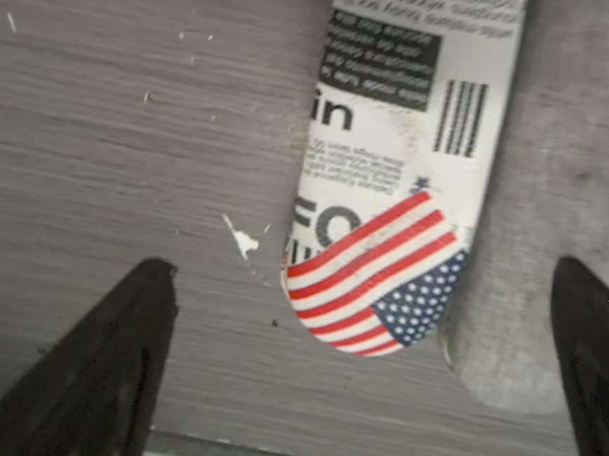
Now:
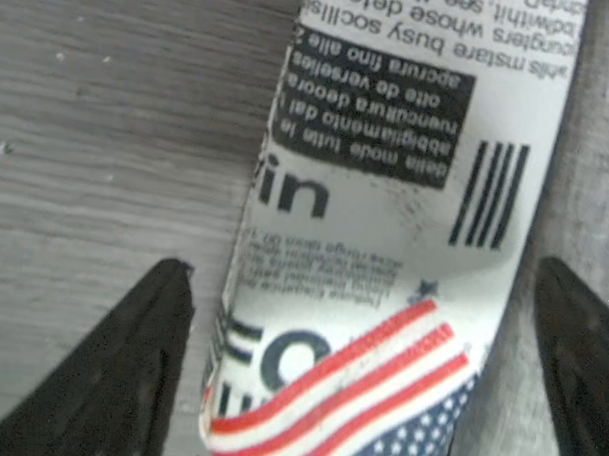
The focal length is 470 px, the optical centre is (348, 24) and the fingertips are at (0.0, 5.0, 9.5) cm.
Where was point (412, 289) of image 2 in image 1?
[413, 183]
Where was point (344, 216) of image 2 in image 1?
[363, 129]
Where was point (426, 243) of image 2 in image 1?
[419, 149]
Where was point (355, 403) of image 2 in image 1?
[379, 261]
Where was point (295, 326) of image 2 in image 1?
[337, 204]
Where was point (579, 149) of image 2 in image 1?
[527, 90]
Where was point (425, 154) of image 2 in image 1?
[412, 87]
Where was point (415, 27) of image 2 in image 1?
[400, 5]
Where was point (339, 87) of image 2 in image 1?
[355, 44]
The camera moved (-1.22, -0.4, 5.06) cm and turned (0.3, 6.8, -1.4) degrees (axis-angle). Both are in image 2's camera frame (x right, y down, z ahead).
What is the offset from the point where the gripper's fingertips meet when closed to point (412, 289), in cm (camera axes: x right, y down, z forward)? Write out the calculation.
Match in image 1: (413, 183)
Lens distortion: small
Corrected for the turn = (413, 183) rotated by (-0.3, -6.8, 1.4) degrees = (353, 185)
Shift in y = 185 − 289 = -104 px
Pixels from centre = 185 − 24 = 161 px
Depth = (focal length × move down − pixels from centre × move ahead) / shift = (470 × (-0.4) − 161 × 5.06) / (-104) = (-188 − 814.66) / (-104) = -1002.66 / (-104) = 9.6 cm
Right of the camera ≈ 1.3 cm
Down from the camera ≈ 5.1 cm
Offset = (right, down, depth) − fingertips = (1.3, 5.1, 9.6) − (0.0, 5.0, 9.5) = (1.3, 0.1, 0.1) cm
Would closing now pinch that exact spot? yes
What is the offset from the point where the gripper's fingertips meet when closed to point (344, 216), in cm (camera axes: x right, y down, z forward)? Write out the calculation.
Match in image 1: (363, 129)
Lens distortion: small
Corrected for the turn = (363, 129) rotated by (-0.3, -6.8, 1.4) degrees = (304, 132)
Shift in y = 132 − 216 = -84 px
Pixels from centre = 132 − 24 = 108 px
Depth = (focal length × move down − pixels from centre × move ahead) / shift = (470 × (-0.4) − 108 × 5.06) / (-84) = (-188 − 546.48) / (-84) = -734.48 / (-84) = 8.7 cm
Right of the camera ≈ -0.1 cm
Down from the camera ≈ 3.4 cm
Offset = (right, down, depth) − fingertips = (-0.1, 3.4, 8.7) − (0.0, 5.0, 9.5) = (-0.1, -1.6, -0.8) cm
Would closing now pinch that exact spot? no
